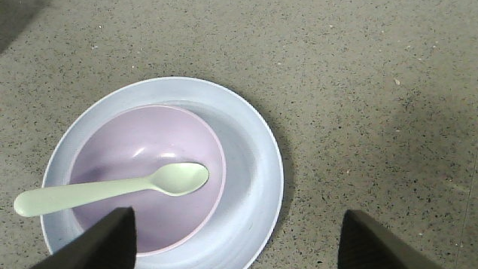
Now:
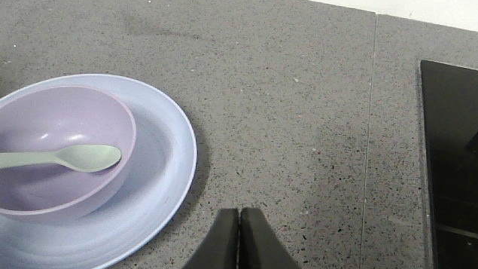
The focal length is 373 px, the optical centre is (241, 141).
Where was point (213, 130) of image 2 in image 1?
[299, 143]
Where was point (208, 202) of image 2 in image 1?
[291, 229]
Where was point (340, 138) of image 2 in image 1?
[441, 163]
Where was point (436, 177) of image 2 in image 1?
out of view
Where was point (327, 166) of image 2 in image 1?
[423, 197]
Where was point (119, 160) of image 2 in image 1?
[206, 180]
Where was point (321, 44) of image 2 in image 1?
[430, 31]
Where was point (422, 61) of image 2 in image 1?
out of view
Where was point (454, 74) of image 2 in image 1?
out of view
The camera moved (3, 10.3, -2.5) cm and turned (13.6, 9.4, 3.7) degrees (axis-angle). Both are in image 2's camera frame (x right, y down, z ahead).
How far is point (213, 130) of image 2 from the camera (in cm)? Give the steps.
Same point in image 1: (299, 143)
Lens distortion: small
With the camera's turn undone = (299, 143) rotated by (-13.6, -9.4, -3.7) degrees = (241, 231)
Disparity in y = 231 - 130 = 101 px
Pixels from centre = 231 - 141 = 90 px
Depth = (focal length × move down - pixels from centre × move ahead) / disparity = (373 × 10.3 - 90 × (-2.5)) / 101 = (3841.9 - (-225)) / 101 = 4066.9 / 101 = 40.3 cm
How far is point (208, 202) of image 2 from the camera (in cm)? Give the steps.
Same point in image 1: (291, 229)
Lens distortion: small
With the camera's turn undone = (291, 229) rotated by (-13.6, -9.4, -3.7) degrees = (240, 327)
Disparity in y = 327 - 202 = 125 px
Pixels from centre = 327 - 141 = 186 px
Depth = (focal length × move down - pixels from centre × move ahead) / disparity = (373 × 10.3 - 186 × (-2.5)) / 125 = (3841.9 - (-465)) / 125 = 4306.9 / 125 = 34.5 cm
